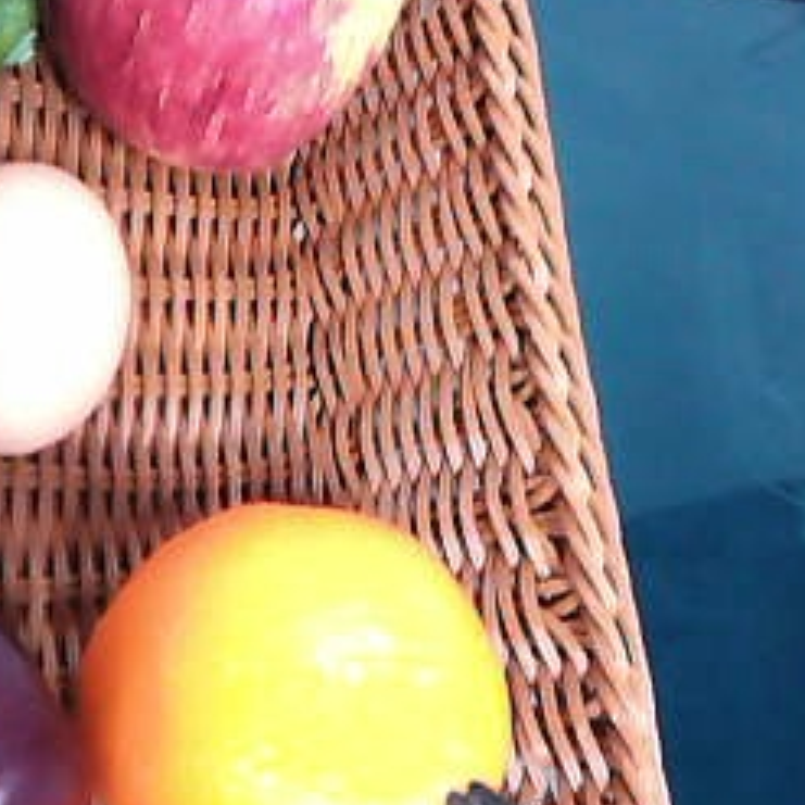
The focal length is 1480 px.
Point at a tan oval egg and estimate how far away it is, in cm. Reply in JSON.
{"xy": [17, 275], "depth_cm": 27.3}
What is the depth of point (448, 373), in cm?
31.0
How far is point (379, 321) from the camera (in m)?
0.325
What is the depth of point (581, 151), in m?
0.394
